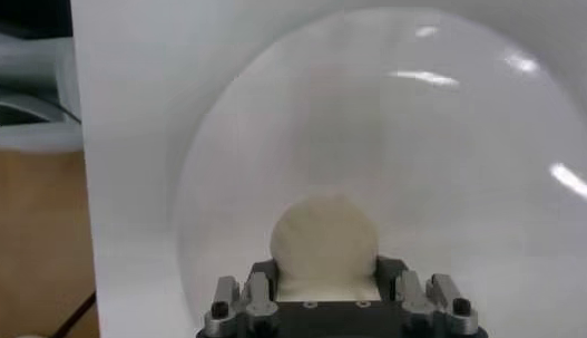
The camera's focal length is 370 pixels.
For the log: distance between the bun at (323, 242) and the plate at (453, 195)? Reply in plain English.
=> Straight-line distance, the bun at (323, 242) to the plate at (453, 195): 120 mm.
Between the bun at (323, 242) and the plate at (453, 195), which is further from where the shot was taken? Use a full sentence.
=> Of the two, the plate at (453, 195) and the bun at (323, 242), the farther is the plate.
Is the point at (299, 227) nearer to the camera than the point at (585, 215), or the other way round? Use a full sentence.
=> Of the point at (585, 215) and the point at (299, 227), the one in front from the camera's view is the point at (299, 227).
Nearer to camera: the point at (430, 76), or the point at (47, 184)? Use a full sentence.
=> When the point at (430, 76) and the point at (47, 184) are compared by distance to the camera, the closer is the point at (430, 76).
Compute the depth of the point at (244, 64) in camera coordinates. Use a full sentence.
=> The distance from the camera to the point at (244, 64) comes out to 277 mm.
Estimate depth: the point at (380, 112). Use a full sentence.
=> The point at (380, 112) sits 267 mm from the camera.
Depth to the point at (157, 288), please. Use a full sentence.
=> The range from the camera to the point at (157, 288) is 276 mm.
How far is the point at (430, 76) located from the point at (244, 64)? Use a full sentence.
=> The actual distance between the point at (430, 76) and the point at (244, 64) is close to 136 mm.
